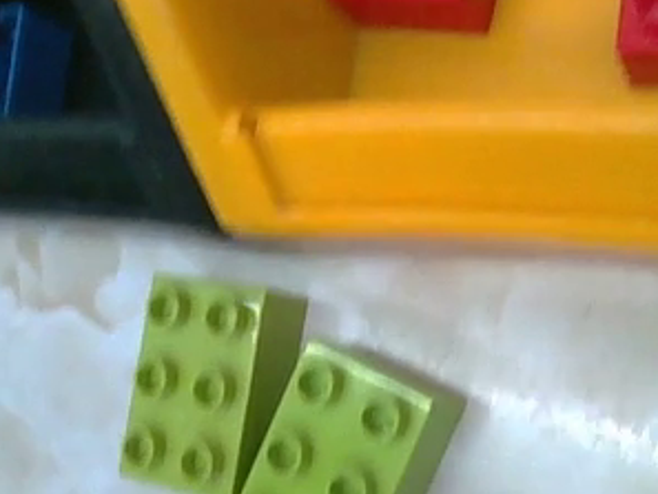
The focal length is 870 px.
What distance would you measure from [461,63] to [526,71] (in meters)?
0.015

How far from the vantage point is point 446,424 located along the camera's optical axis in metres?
0.180

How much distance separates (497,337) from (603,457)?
3.3 cm

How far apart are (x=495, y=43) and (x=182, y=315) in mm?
92

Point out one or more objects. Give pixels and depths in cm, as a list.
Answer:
- orange-yellow bin (526, 167): 14.5 cm

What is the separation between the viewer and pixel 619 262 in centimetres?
17.6

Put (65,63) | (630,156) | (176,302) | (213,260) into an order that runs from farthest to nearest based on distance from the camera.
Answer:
(65,63) → (213,260) → (176,302) → (630,156)

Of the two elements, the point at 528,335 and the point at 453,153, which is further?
the point at 528,335

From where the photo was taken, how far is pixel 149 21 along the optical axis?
0.503 ft

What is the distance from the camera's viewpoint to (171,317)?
0.196 metres

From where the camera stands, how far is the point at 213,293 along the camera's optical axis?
0.642 ft

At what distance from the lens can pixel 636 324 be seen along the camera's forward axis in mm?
172

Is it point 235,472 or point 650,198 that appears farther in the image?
point 235,472

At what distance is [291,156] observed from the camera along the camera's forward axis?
0.539 ft

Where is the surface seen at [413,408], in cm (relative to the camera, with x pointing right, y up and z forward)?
(1.7, -3.2, 17.0)

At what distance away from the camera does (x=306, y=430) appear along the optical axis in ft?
0.587

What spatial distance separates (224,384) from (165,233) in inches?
2.31

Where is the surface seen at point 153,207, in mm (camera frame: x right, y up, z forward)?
(-37, 8, 187)
